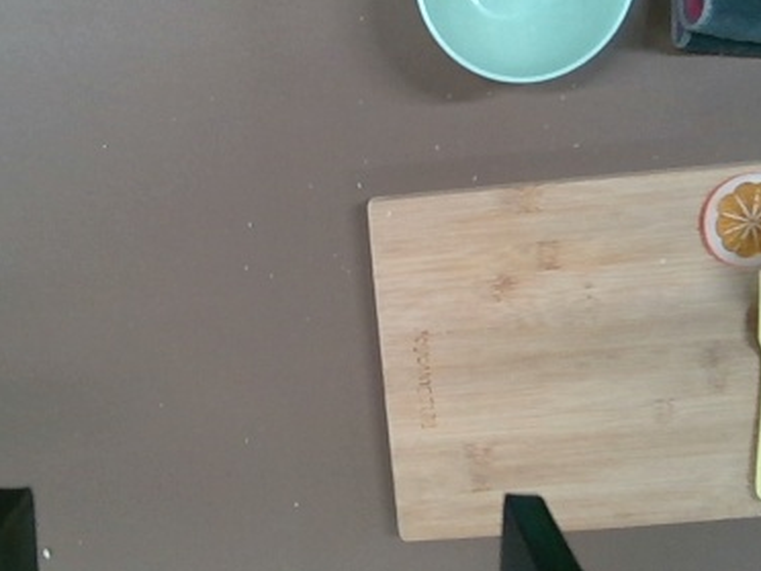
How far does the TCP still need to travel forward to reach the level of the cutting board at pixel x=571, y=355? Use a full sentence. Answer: Only counting the approach direction, the cutting board at pixel x=571, y=355 is forward of the fingertip plane by 33.9 cm.
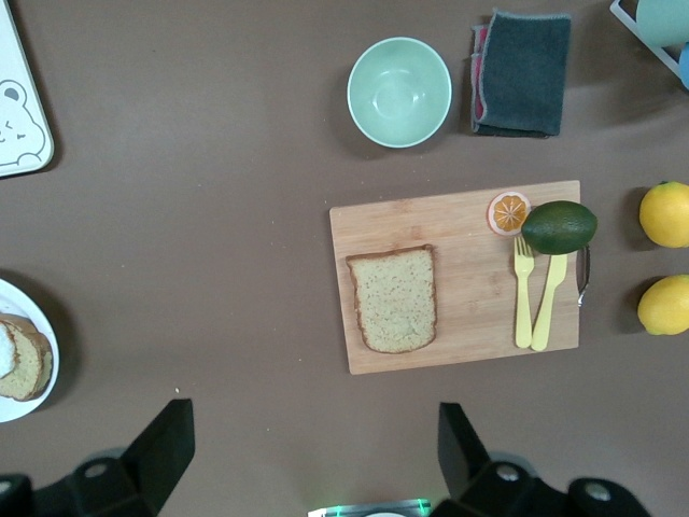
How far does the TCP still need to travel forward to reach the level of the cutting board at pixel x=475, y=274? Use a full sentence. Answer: Only counting the approach direction, the cutting board at pixel x=475, y=274 is forward of the fingertip plane by 40.1 cm.
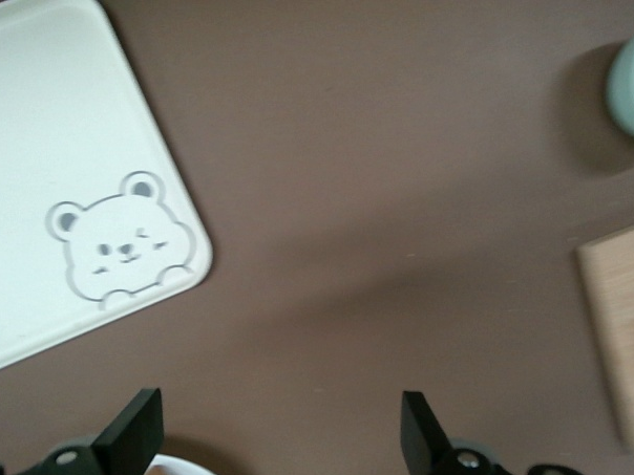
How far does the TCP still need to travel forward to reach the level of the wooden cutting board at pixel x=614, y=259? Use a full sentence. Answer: Only counting the approach direction, the wooden cutting board at pixel x=614, y=259 is forward of the fingertip plane by 23.3 cm.
